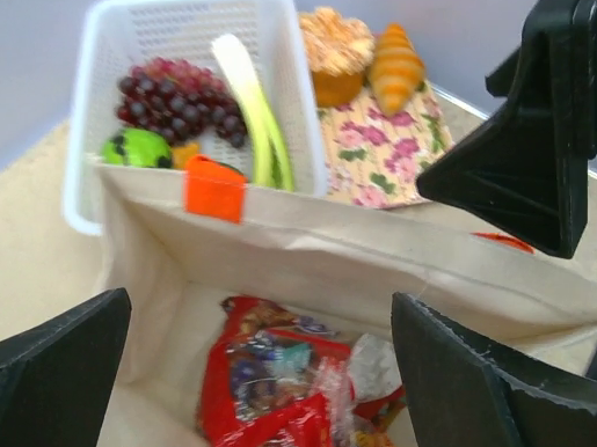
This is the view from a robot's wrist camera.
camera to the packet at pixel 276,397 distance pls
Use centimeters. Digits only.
34.8
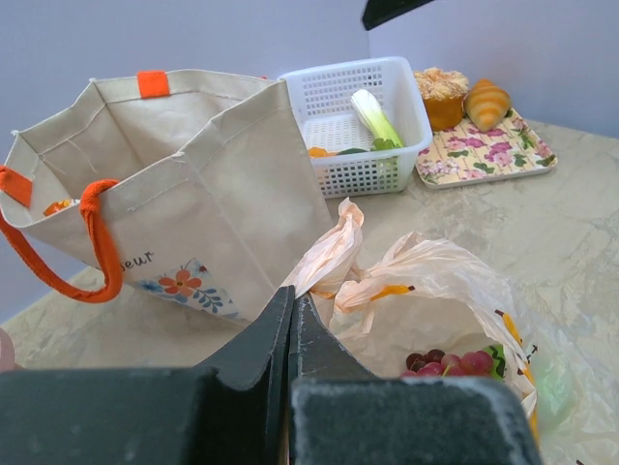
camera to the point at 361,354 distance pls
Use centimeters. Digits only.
35.0
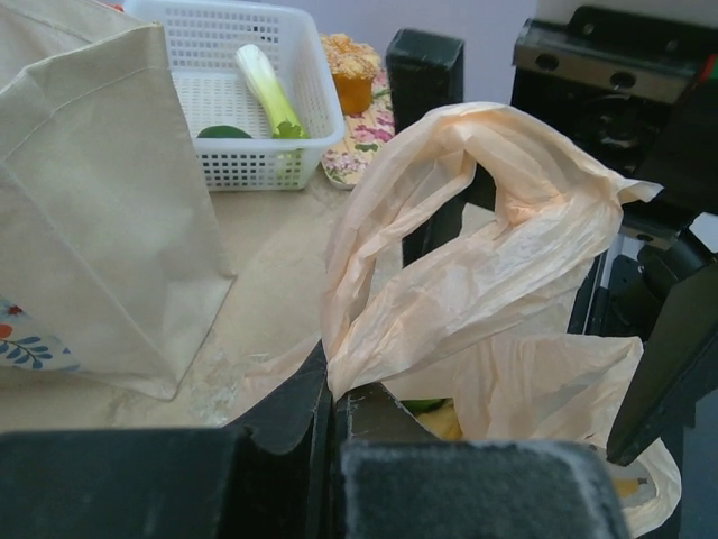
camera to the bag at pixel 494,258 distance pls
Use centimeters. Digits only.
9.1
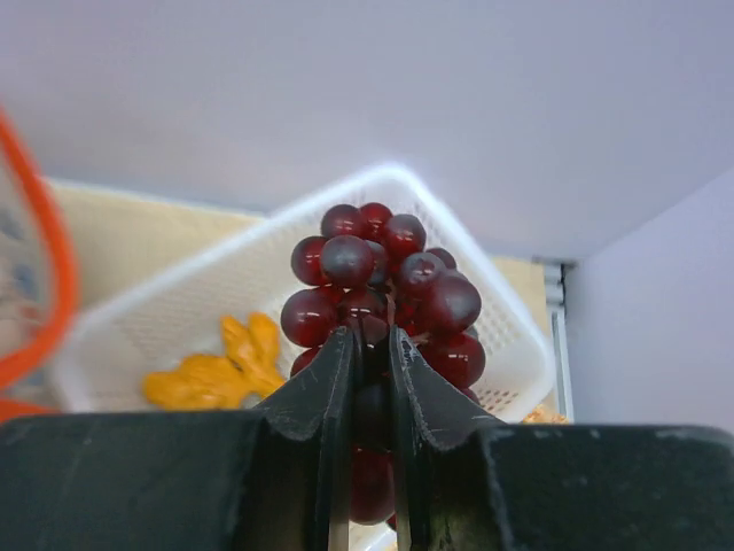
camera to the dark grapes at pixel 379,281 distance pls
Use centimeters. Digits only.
17.0
